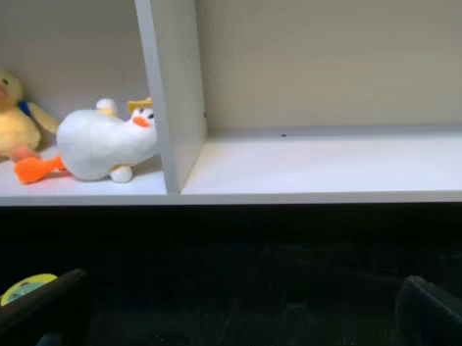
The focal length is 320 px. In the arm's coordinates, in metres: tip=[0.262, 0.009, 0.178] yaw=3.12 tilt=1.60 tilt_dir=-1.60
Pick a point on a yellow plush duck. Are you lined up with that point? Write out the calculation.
Yellow plush duck: pixel (8, 131)
Where the gripper would land if lowered vertically: below the image
Offset right in the image: about -0.307 m
Offset up in the image: about 0.304 m
Image right, in the arm's axes = (cos(yaw), sin(yaw)) = (cos(3.12), sin(3.12)) = (-1.000, 0.022)
Image up, in the arm's axes = (-sin(yaw), cos(yaw)) = (-0.022, -1.000)
Move = offset right * image right + offset up * image up = -0.307 * (-1.000, 0.022) + 0.304 * (-0.022, -1.000) = (0.300, -0.311) m
New position = tip + move = (0.262, 0.009) + (0.300, -0.311) = (0.562, -0.302) m
Length of the move = sqrt(0.300^2 + (-0.311)^2) = 0.432 m
Lined up (within 0.02 m)? 0.432 >= 0.02, so no
